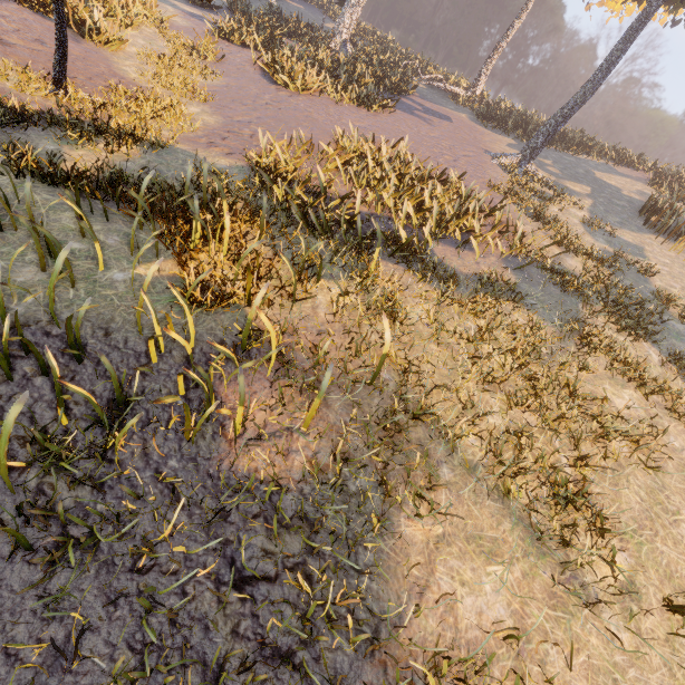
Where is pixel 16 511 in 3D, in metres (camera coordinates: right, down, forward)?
(-2.58, 1.34, 2.83)

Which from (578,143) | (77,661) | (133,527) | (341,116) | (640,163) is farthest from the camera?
(578,143)

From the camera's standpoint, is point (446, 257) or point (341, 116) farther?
point (341, 116)

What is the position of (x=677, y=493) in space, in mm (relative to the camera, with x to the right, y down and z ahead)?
(4869, 2196, 5117)

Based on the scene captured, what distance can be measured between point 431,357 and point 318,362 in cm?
209

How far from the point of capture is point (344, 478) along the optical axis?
386 cm

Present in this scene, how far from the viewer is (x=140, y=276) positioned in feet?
16.6

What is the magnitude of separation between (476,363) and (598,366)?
130 inches

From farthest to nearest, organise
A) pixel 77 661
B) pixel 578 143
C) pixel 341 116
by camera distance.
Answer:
pixel 578 143 → pixel 341 116 → pixel 77 661

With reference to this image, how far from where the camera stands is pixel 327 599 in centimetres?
289

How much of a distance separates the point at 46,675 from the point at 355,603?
2.17m

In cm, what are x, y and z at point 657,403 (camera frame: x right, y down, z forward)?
(566, 109, 635)

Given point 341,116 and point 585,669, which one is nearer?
point 585,669

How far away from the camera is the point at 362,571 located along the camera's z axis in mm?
3265

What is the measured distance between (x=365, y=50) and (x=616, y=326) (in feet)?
99.4

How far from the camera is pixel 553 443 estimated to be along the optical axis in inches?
204

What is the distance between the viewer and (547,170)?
1878 centimetres

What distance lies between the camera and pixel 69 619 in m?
2.50

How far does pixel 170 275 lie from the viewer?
5262 millimetres

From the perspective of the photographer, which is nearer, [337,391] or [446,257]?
[337,391]

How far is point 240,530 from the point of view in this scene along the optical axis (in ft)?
10.5

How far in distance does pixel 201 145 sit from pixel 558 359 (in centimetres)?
967

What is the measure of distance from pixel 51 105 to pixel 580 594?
12.7 meters
